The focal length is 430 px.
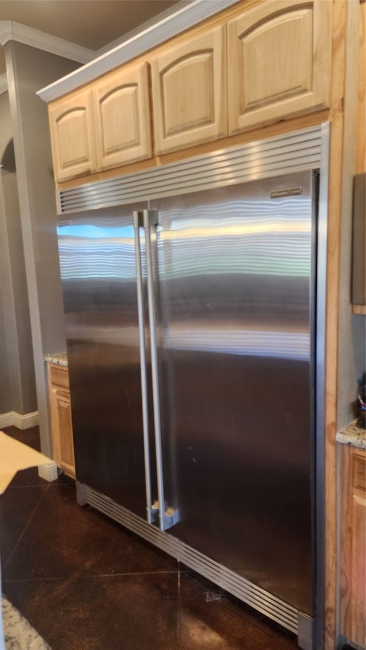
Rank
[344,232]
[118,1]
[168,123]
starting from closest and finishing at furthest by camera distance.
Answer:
1. [344,232]
2. [168,123]
3. [118,1]

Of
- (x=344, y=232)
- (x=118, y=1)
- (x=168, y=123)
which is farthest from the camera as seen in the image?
(x=118, y=1)

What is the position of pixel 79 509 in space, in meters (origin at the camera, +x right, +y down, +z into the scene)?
(-0.59, 1.06, 2.46)

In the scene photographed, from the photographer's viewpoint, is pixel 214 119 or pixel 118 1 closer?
pixel 214 119

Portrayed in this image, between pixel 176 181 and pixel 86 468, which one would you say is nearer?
pixel 176 181

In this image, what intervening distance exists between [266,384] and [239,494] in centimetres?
47

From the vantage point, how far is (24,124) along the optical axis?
8.25 feet

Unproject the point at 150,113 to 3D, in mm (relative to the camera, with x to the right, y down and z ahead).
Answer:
(-130, -852, 1726)

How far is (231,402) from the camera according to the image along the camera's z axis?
1562 millimetres

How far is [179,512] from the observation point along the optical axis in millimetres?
1836

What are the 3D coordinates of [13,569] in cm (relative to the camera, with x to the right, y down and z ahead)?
(-80, 116, 202)

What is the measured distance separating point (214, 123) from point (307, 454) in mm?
1174

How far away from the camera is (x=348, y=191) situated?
1.30m

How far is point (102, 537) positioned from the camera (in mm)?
2221

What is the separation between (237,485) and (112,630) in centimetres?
76

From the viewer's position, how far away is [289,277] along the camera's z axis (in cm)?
134

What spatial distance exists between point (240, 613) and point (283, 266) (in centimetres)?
138

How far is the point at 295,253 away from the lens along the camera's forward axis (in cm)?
131

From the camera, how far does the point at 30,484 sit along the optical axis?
2.78 metres

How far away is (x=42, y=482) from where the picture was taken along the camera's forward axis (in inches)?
110

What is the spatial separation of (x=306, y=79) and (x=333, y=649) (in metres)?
1.87

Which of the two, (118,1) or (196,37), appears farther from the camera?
(118,1)

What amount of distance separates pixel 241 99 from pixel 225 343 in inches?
32.6
